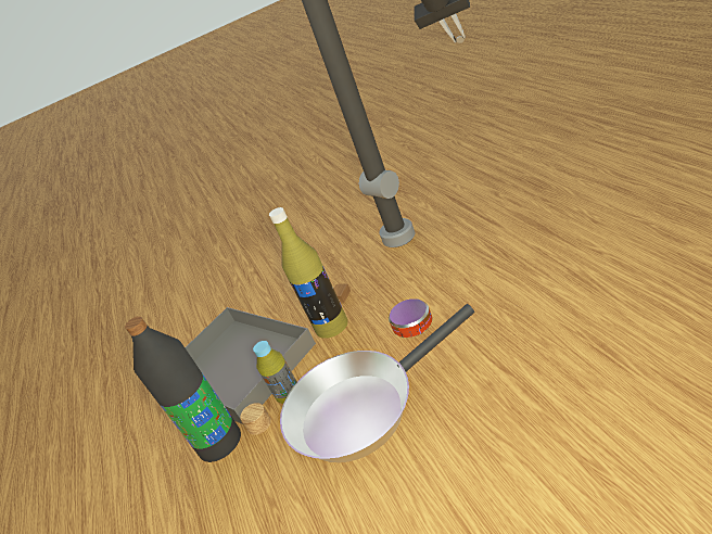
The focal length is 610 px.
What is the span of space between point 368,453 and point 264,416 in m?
0.232

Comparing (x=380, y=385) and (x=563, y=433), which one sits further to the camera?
(x=380, y=385)

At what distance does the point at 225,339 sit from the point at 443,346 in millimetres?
538

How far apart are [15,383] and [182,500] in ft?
2.553

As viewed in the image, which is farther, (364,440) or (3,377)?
(3,377)

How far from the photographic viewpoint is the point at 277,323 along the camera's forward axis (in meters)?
1.344

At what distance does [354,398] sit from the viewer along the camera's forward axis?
112.7 centimetres

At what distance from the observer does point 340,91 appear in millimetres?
1290

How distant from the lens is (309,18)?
47.83 inches

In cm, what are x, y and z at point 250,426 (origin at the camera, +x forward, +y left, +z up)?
(113.2, 19.5, -29.3)

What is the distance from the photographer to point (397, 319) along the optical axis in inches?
47.85

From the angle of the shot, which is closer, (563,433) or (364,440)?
(563,433)

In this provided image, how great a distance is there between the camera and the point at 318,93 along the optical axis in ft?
8.849

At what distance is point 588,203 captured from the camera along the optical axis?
1366mm

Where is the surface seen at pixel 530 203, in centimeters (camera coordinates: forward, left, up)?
(144.5, -41.5, 15.1)

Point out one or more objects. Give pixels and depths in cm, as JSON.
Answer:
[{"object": "cylinder", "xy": [255, 418], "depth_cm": 113.0}, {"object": "pan", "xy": [354, 399], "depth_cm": 112.5}, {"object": "bottle", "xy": [309, 280], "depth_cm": 121.7}]

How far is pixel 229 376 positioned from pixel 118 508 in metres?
0.322

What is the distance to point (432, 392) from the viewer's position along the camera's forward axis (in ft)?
3.543
